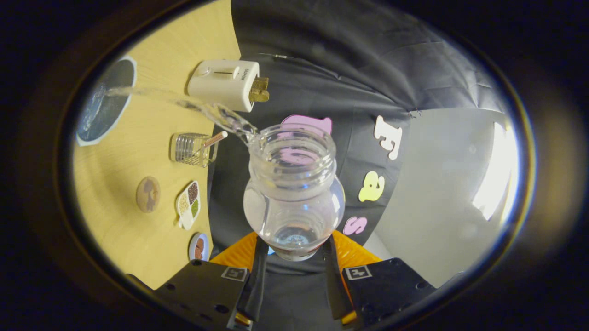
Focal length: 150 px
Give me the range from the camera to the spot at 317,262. 1005 millimetres
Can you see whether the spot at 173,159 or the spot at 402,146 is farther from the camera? The spot at 402,146
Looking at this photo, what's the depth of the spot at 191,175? 429 millimetres
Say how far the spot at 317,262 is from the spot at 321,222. 1240 millimetres
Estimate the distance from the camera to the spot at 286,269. 949 millimetres
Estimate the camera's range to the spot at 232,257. 83 millimetres
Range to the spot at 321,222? 82 millimetres
